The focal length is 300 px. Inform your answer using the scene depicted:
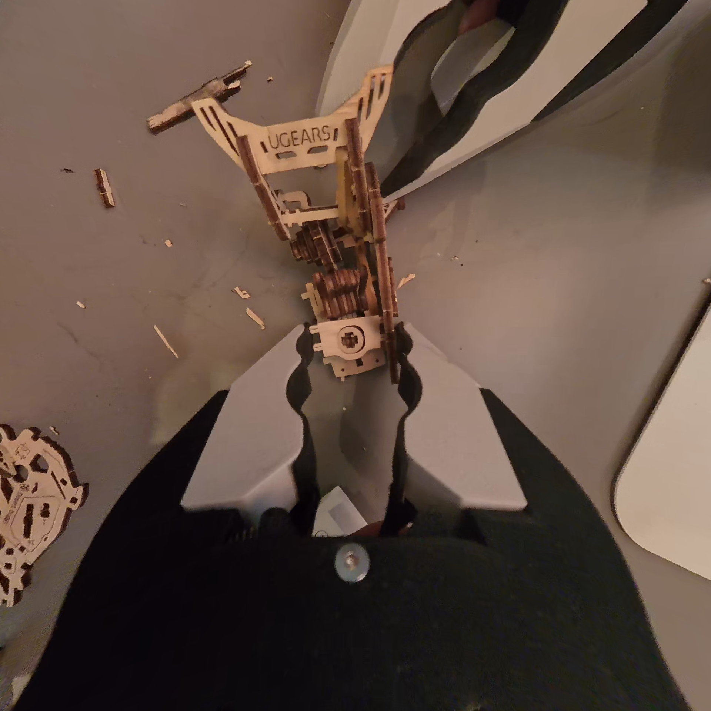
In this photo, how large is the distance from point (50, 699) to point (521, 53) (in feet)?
0.626

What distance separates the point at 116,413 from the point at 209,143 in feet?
0.492

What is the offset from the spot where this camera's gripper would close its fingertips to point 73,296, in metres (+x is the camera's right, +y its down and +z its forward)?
(-0.150, -0.017, 0.006)

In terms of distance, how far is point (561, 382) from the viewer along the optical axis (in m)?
0.153

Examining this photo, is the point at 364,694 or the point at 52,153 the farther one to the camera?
the point at 52,153

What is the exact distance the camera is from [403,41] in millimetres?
88

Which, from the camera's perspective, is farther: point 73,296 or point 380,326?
point 73,296

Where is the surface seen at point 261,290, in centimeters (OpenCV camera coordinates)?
(-4.9, -3.4, 15.6)

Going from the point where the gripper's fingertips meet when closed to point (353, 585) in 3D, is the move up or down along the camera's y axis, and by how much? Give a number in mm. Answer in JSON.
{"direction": "down", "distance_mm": 51}

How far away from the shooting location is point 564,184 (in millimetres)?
148

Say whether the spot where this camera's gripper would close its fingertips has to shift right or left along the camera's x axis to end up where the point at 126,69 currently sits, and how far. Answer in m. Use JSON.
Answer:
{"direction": "left", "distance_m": 0.117}

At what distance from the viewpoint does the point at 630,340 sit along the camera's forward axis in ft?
0.493

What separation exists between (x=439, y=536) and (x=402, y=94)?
0.189m

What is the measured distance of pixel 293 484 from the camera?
0.070m

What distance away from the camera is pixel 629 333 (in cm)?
15.0

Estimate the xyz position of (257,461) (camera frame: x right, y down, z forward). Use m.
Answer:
(-0.023, 0.025, 0.070)

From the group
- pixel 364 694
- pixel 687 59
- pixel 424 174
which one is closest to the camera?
pixel 364 694

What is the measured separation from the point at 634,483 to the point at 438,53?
236 mm

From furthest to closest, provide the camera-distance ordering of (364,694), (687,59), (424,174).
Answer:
(687,59)
(424,174)
(364,694)

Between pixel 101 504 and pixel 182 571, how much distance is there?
16.5cm

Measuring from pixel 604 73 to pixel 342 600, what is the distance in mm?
184

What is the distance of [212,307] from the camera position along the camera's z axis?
157mm

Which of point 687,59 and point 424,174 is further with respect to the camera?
point 687,59

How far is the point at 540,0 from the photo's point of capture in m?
0.098

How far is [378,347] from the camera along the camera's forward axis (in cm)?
14.4

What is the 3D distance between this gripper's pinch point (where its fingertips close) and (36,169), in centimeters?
18.6

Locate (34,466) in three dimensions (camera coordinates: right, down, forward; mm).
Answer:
(-172, 60, 160)
